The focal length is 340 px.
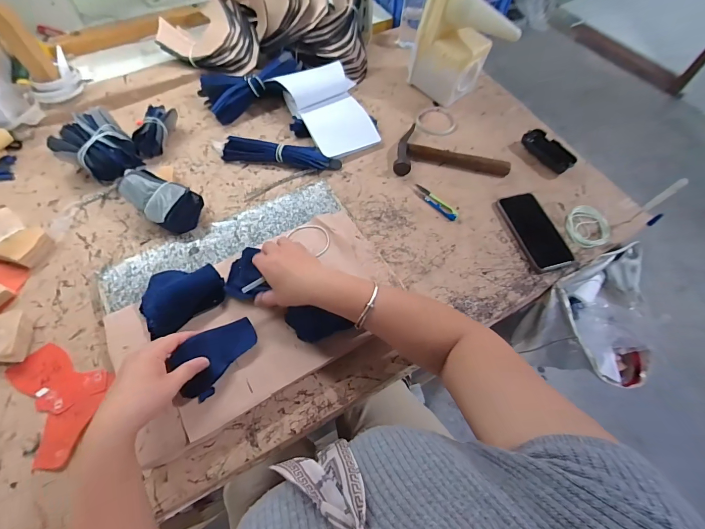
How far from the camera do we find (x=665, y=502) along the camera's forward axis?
122.7cm

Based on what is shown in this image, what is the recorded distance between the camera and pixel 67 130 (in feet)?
1.888

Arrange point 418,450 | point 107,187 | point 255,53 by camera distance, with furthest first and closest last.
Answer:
point 255,53
point 107,187
point 418,450

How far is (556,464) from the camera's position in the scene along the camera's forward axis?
8.84 inches

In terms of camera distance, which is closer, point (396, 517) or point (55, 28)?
point (396, 517)

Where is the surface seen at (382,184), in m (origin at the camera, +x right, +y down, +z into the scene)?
(0.058, -0.154, 0.641)

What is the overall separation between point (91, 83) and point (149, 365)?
670 mm

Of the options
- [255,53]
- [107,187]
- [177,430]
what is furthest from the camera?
[255,53]

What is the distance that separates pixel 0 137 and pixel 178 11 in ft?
1.637

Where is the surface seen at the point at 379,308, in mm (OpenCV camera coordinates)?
(33, 52, 402)

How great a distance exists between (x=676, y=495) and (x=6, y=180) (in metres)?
2.138

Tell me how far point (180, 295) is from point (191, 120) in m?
0.426

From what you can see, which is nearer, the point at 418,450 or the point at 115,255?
the point at 418,450

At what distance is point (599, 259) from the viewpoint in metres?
0.588

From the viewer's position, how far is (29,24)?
2.371ft

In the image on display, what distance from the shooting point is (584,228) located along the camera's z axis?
0.610 m

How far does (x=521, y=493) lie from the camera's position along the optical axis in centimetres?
22.8

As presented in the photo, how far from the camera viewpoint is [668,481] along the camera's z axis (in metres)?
1.203

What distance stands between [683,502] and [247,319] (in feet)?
5.536

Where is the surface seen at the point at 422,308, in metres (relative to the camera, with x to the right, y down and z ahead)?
(0.084, 0.053, 0.403)

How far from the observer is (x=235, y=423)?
438 mm

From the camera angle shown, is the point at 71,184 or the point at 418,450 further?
the point at 71,184

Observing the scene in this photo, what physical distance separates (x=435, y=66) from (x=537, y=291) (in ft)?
1.627
